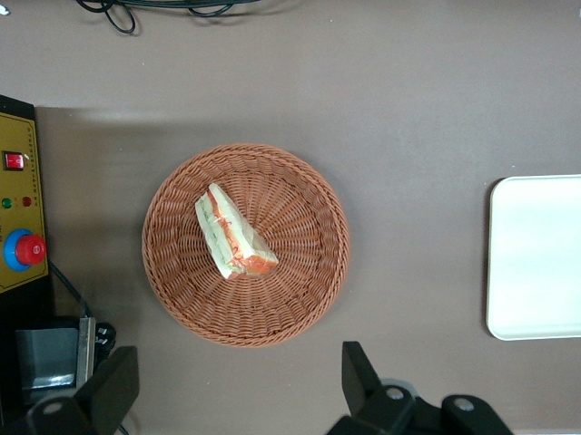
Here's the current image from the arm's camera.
- Checking: how far is the point at x=278, y=410 from my camera right now?
- 58.9 centimetres
- Give the depth of the tray at x=536, y=257 relative to the camera.
- 56.4 centimetres
- So how far away from us is the point at x=249, y=275 in this picture?
- 54.3 centimetres
- How far back from the lens is the point at x=324, y=357?
- 57.9 centimetres
- Depth reading at the point at x=302, y=271?
- 54.8 centimetres
- i need the depth for the point at x=503, y=80
- 53.4 centimetres
- For this image, determine the depth of the point at x=117, y=311.
- 56.5 centimetres
